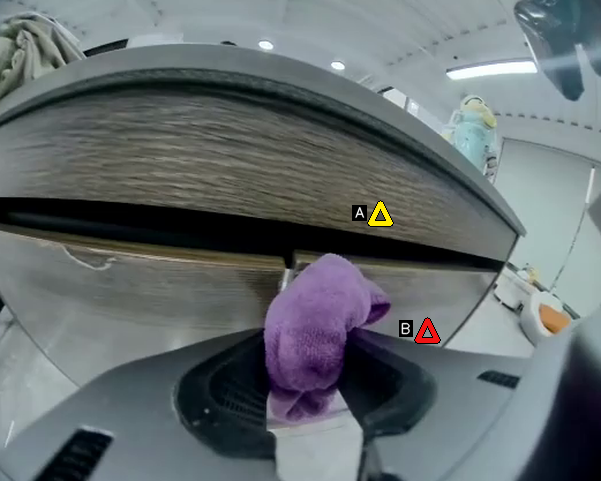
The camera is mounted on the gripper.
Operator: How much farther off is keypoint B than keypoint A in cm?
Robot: 10.8 centimeters.
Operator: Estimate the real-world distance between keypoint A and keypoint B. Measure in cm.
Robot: 22.5 centimeters.
